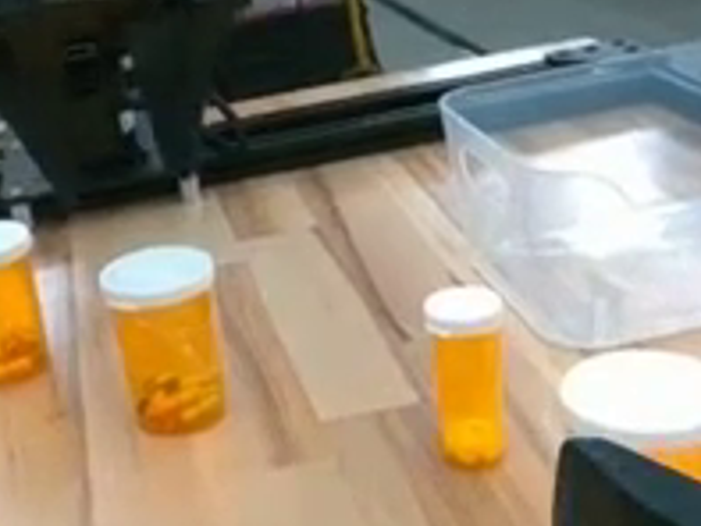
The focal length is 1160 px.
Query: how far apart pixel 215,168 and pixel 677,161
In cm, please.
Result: Around 28.1 centimeters, point to point.
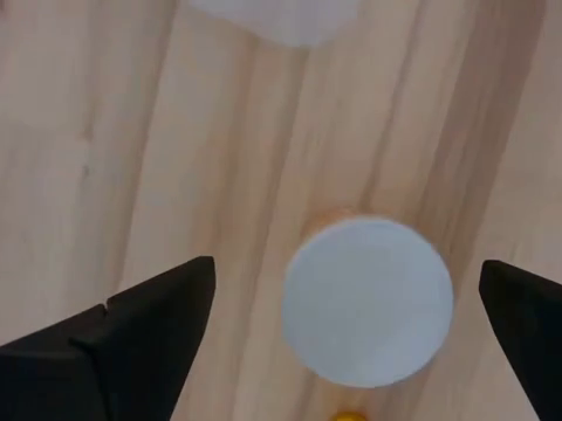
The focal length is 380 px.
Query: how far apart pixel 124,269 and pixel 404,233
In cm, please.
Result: Around 12.4 centimeters, point to point.
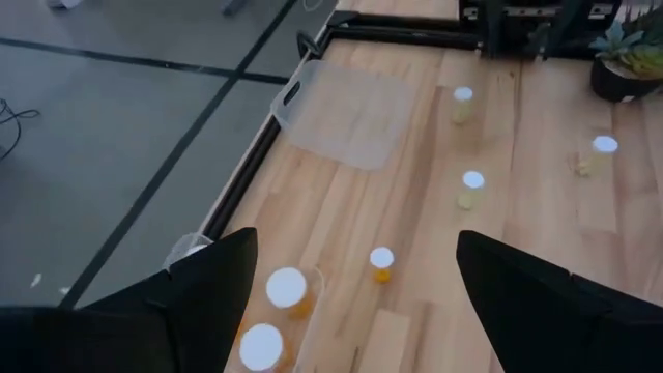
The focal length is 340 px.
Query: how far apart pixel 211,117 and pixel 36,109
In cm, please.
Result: Around 127.1 centimeters, point to point.
